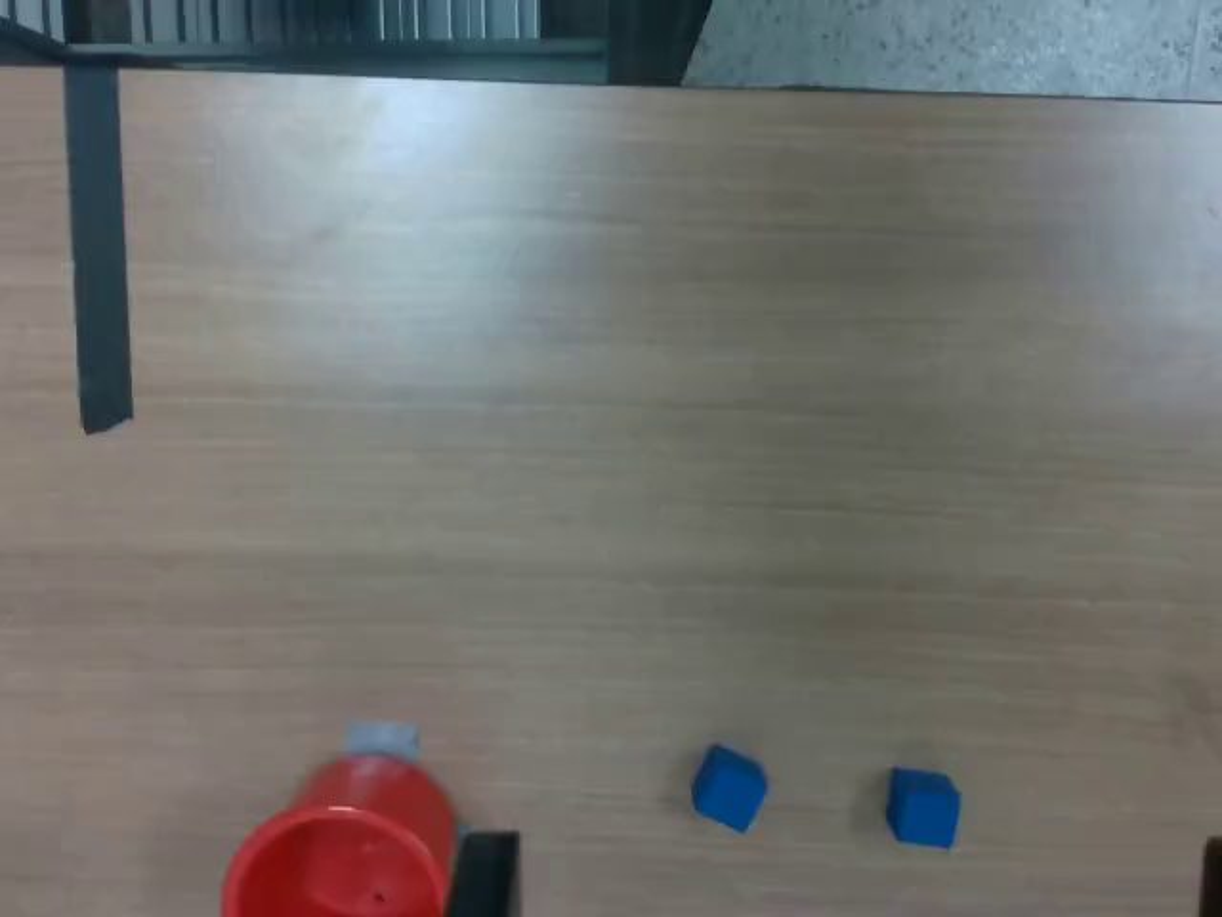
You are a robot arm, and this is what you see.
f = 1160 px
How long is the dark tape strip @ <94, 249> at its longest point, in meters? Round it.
0.16 meters
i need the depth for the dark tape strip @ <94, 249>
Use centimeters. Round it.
51 centimeters
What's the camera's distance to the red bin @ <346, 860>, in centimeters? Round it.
55 centimeters
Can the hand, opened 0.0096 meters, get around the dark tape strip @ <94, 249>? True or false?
false
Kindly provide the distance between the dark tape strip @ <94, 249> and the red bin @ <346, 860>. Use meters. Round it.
0.30 meters
